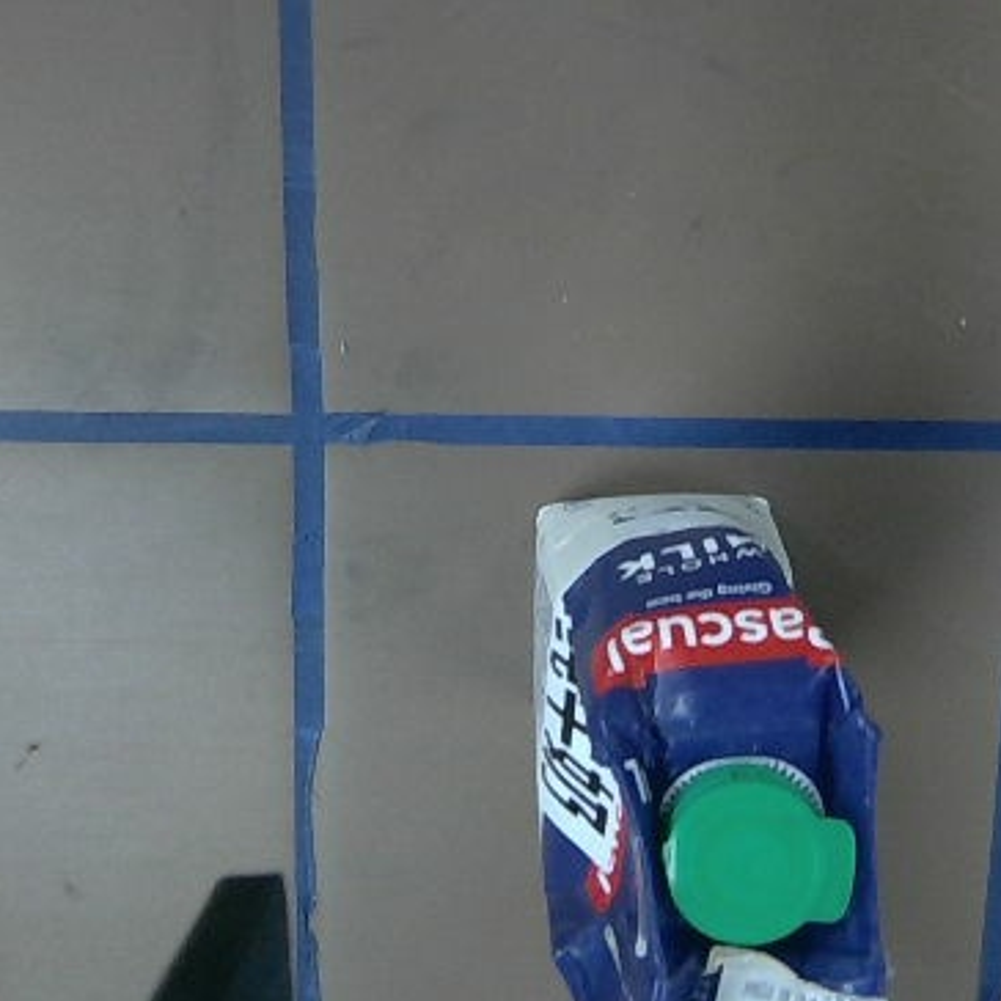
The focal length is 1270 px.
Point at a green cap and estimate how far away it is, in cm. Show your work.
Location: (763, 867)
Endpoints: (664, 853), (853, 853)
Size in pixels = 853 - 664 = 189 px
Actual size ≈ 3.5 cm
Distance from the camera = focal length * actual size / size in pixels = 1270 * 3.5 / 189 = 23.5 cm
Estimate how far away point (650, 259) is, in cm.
40.3
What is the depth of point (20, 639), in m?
0.421
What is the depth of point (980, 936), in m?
0.445
